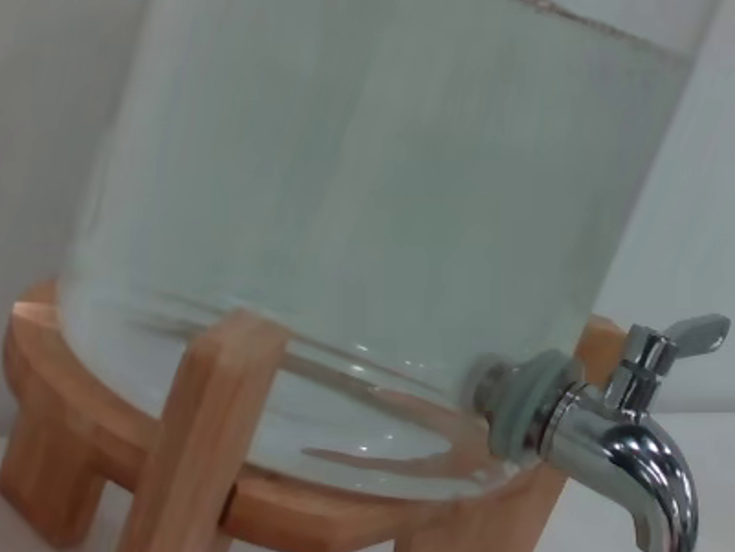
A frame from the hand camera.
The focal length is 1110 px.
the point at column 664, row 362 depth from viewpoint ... 27.9 centimeters
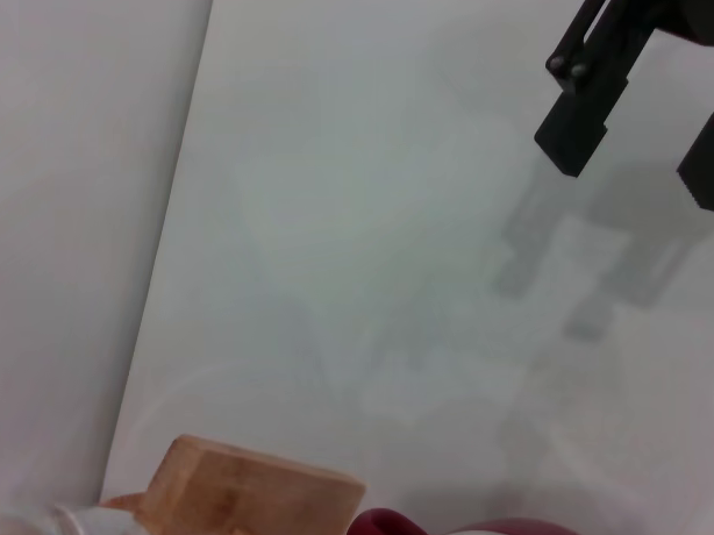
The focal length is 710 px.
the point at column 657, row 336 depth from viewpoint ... 31.3 centimeters
